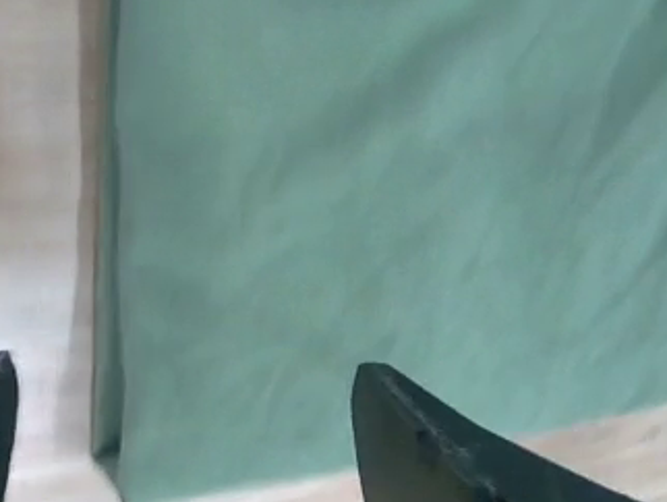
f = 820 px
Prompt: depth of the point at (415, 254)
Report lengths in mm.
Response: The camera is 257mm from the point at (415, 254).

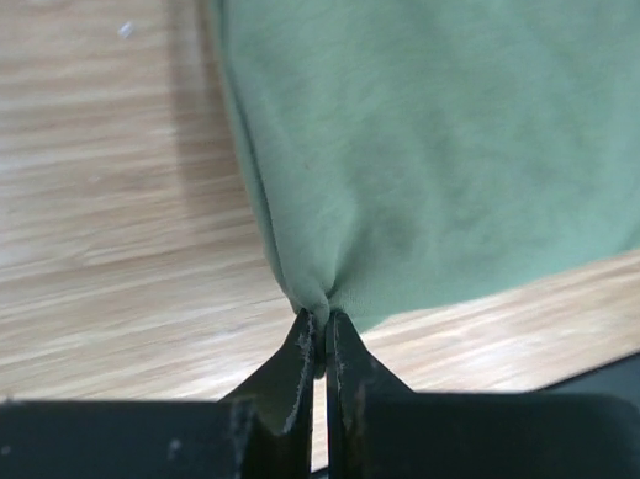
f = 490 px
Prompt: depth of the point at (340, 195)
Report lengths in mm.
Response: The camera is 175mm from the point at (340, 195).

